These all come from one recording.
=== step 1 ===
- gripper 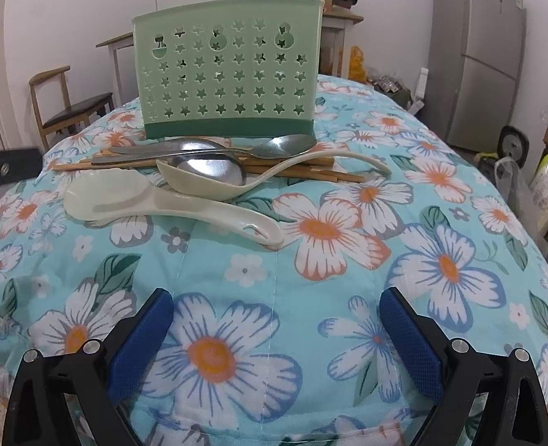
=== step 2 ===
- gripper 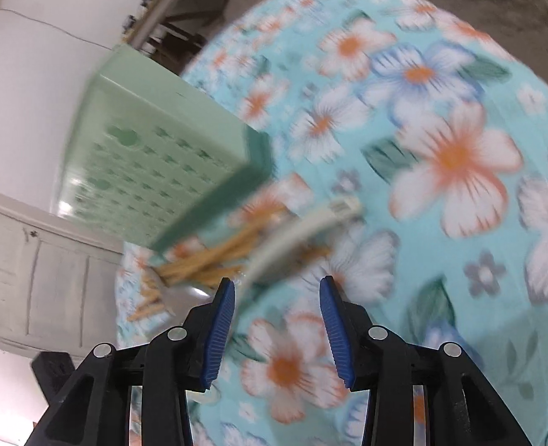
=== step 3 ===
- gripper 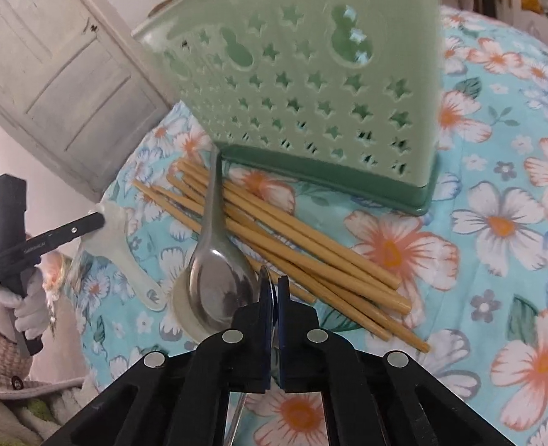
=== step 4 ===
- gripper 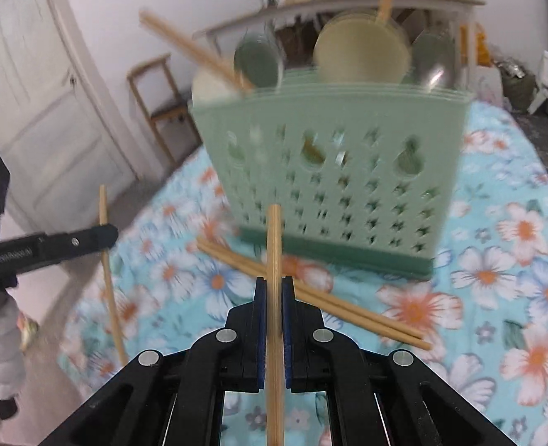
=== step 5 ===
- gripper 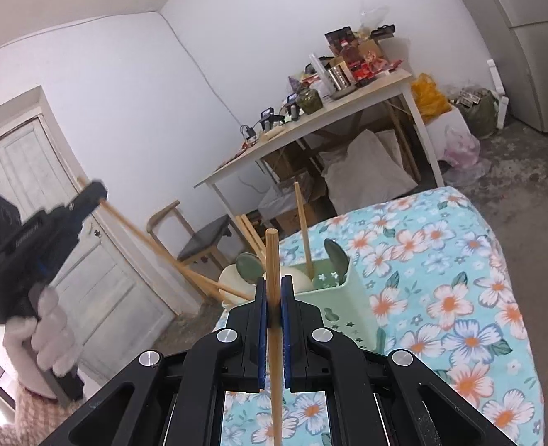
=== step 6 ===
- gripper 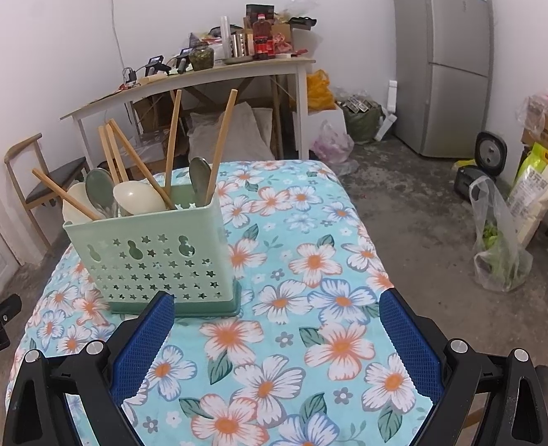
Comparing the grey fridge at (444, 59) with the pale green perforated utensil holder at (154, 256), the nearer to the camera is the pale green perforated utensil holder.
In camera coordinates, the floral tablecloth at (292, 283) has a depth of 12 in.
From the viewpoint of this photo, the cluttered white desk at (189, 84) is 33 in away.
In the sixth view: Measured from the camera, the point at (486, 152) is 45 in away.
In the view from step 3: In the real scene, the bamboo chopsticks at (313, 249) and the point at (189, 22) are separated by 6 in, point to point.
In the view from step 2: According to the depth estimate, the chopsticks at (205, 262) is 8 in from the camera.
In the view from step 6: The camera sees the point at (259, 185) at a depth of 18 in.
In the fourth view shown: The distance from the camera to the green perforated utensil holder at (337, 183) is 6 in.
